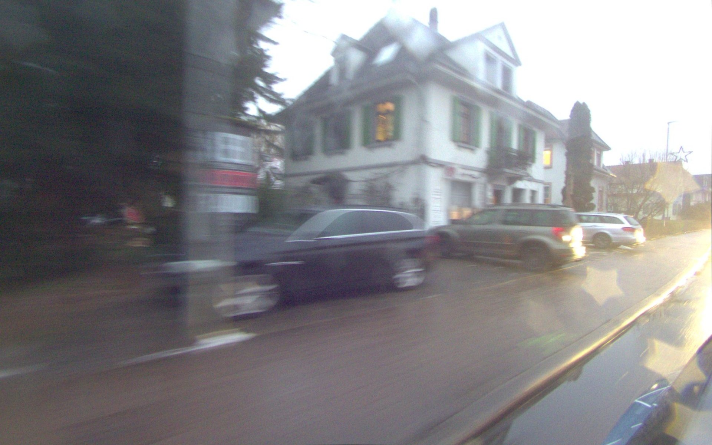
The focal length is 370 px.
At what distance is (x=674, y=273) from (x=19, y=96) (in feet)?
45.0

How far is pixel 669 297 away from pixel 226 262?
813cm

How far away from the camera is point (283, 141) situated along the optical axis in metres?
20.8

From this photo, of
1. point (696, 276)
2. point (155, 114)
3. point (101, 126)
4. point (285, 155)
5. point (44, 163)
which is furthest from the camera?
point (285, 155)

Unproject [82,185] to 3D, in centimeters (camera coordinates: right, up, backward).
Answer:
(-478, 57, -654)

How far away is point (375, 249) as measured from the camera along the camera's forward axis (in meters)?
5.83

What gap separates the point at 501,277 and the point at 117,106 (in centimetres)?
756

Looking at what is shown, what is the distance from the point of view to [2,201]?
5.67 meters

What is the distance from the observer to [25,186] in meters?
6.06

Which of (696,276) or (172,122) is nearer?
(172,122)

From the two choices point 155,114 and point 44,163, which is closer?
point 44,163

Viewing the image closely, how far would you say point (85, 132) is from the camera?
5185 mm

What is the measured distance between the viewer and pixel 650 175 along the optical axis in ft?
91.1

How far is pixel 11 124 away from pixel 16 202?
1728mm

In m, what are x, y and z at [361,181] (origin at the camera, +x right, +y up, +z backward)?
(0.43, 1.55, -16.03)

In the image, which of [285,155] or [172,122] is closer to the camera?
[172,122]

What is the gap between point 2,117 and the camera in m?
4.48

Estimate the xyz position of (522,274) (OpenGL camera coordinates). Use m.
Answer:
(3.84, -1.23, -8.28)

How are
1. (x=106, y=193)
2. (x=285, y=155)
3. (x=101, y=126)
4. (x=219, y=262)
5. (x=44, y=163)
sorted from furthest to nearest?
(x=285, y=155)
(x=106, y=193)
(x=101, y=126)
(x=44, y=163)
(x=219, y=262)

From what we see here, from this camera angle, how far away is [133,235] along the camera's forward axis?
1538cm

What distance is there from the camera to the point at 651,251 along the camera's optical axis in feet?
48.0

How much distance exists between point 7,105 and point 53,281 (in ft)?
8.92

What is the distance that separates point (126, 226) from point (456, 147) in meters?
14.2
